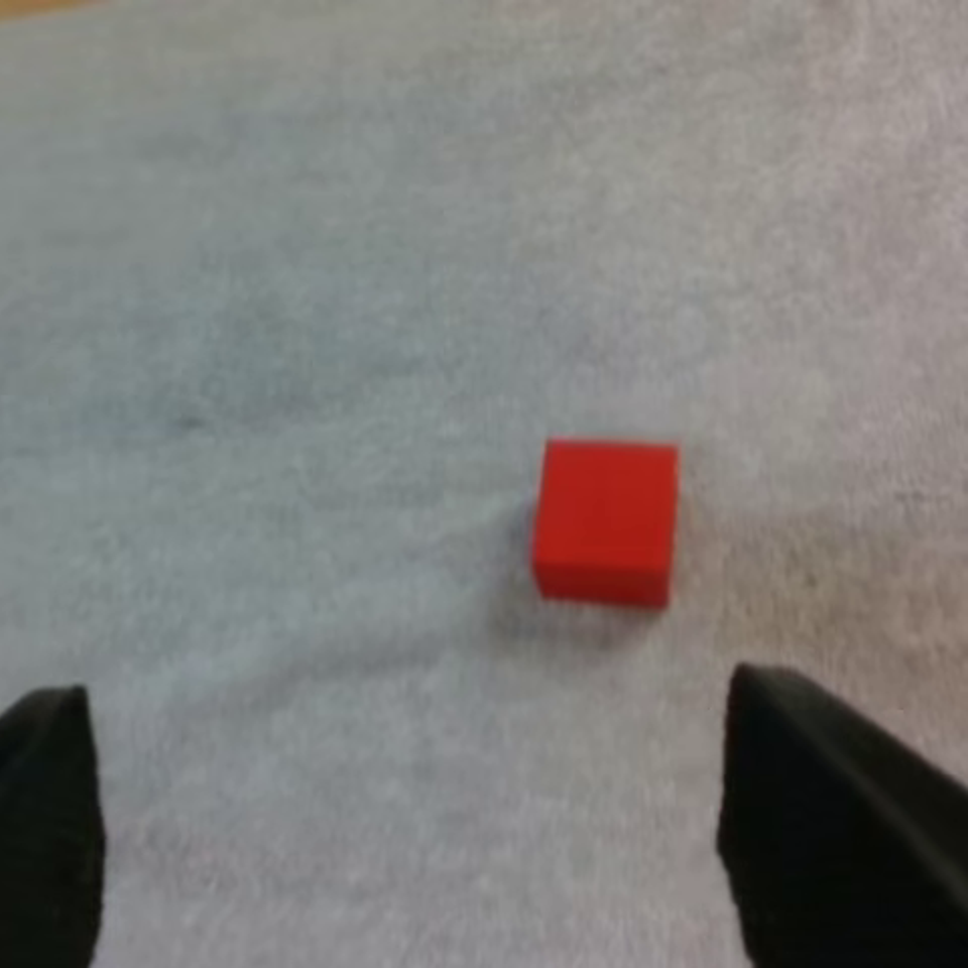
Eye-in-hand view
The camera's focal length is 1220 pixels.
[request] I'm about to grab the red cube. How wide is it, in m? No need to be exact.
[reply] To grasp the red cube, the gripper must open about 0.04 metres.
